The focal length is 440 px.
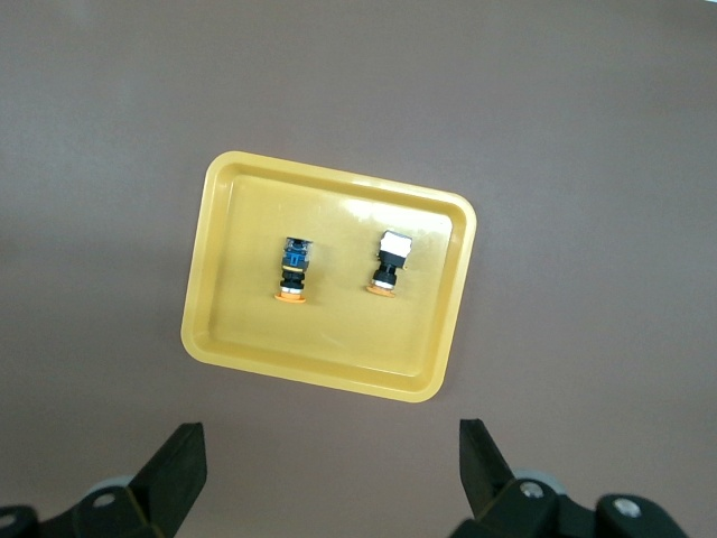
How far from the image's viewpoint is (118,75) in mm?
541

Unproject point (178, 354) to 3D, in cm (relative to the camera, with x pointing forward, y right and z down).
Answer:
(56.7, -23.9, 11.0)

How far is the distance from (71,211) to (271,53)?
12.88 inches

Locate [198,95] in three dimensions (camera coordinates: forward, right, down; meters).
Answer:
(0.541, -0.204, -0.220)

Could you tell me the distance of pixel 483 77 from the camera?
53.3 cm

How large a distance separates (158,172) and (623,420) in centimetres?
68.3

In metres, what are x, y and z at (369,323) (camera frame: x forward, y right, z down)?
(0.560, 0.010, 0.068)

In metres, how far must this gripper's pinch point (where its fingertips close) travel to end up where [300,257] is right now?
0.365

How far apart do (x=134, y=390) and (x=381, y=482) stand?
1.147 feet

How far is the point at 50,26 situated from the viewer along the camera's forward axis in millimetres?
537

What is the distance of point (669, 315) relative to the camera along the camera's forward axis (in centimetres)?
55.1

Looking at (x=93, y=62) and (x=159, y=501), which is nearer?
(x=159, y=501)

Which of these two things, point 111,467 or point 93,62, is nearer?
point 93,62

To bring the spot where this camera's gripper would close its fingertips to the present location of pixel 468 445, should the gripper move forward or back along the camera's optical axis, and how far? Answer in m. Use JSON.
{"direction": "back", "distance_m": 0.030}

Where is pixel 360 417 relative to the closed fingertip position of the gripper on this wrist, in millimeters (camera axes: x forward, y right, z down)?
(405, 10, 133)

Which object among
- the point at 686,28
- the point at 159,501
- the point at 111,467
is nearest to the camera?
the point at 159,501

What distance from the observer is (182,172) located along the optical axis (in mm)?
549

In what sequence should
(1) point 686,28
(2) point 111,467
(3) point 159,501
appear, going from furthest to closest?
(2) point 111,467 > (1) point 686,28 > (3) point 159,501

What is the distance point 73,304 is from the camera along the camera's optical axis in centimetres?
56.4

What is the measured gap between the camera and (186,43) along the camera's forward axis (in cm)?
53.6

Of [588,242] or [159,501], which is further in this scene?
[588,242]

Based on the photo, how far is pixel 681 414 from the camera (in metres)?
0.561

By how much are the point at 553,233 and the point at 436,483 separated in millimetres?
361

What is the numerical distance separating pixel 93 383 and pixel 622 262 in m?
0.707

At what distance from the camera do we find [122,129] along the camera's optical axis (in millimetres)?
546

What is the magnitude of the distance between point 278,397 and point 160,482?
468 mm

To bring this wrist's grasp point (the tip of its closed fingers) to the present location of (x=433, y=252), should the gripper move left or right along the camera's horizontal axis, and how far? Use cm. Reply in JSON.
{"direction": "right", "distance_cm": 10.2}
